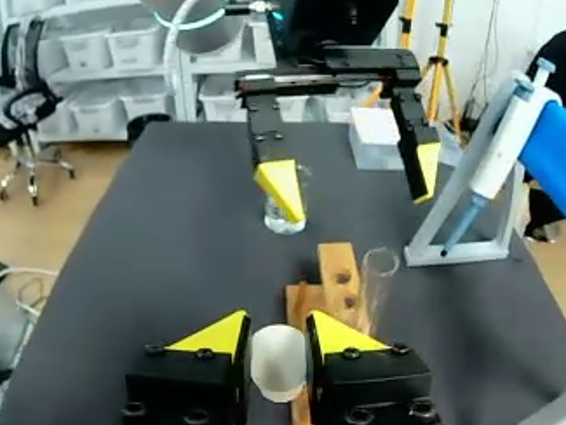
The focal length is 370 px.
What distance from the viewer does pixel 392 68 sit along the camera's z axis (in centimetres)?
23.6

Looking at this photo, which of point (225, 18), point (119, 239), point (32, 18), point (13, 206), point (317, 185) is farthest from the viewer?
point (13, 206)

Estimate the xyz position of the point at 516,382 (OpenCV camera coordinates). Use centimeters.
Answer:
(26.2, 19.9, 32.3)

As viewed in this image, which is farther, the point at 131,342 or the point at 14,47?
the point at 14,47

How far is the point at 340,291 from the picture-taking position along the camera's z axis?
1.105ft

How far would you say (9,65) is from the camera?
1569 mm

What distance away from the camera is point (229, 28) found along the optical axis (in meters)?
0.38

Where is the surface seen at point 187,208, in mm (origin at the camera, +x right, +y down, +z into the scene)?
(-150, -6, 563)

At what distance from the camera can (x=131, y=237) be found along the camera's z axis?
0.51 meters

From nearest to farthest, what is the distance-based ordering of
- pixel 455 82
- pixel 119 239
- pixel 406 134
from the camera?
pixel 406 134 → pixel 119 239 → pixel 455 82

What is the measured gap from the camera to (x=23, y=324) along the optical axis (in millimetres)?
1016

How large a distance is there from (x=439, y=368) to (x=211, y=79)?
2098 mm

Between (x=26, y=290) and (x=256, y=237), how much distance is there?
1353 millimetres

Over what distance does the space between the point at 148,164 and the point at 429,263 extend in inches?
20.20

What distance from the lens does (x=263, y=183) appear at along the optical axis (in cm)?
21.6

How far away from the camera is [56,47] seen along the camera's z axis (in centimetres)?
171.9

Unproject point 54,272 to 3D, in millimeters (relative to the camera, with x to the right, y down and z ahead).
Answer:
(-999, 284, 1382)

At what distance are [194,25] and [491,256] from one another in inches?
19.40

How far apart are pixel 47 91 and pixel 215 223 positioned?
167.8 centimetres

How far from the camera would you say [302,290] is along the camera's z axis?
1.369 feet

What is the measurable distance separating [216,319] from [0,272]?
4.999ft

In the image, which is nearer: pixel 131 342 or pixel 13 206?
pixel 131 342
